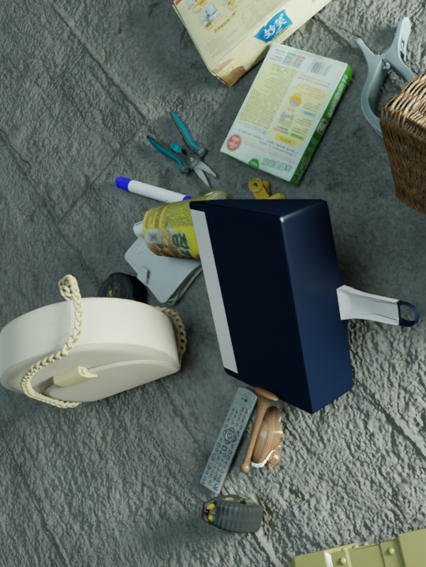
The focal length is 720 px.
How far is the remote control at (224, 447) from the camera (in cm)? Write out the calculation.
Edge pixels: (249, 389), (209, 489)
Physical size parallel to the image plane: about 13.7 cm
Apparent size = sqrt((249 - 209)^2 + (489 - 389)^2) = 108 px
Distance = focal length * physical size / apparent size = 720 * 13.7 / 108 = 91.3 cm
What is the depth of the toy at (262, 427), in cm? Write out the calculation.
Edge pixels: (261, 388), (247, 472)
Physical size parallel to the image plane: about 10.2 cm
Apparent size = sqrt((261 - 247)^2 + (472 - 388)^2) = 85 px
Distance = focal length * physical size / apparent size = 720 * 10.2 / 85 = 86.4 cm
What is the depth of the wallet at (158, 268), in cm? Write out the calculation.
Edge pixels: (130, 245), (188, 288)
Physical size parallel to the image plane: about 10.1 cm
Apparent size = sqrt((188 - 130)^2 + (288 - 245)^2) = 72 px
Distance = focal length * physical size / apparent size = 720 * 10.1 / 72 = 101.0 cm
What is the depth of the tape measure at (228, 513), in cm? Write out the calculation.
Edge pixels: (202, 507), (262, 519)
Physical size parallel to the image plane: about 7.3 cm
Apparent size = sqrt((262 - 202)^2 + (519 - 507)^2) = 61 px
Distance = focal length * physical size / apparent size = 720 * 7.3 / 61 = 86.2 cm
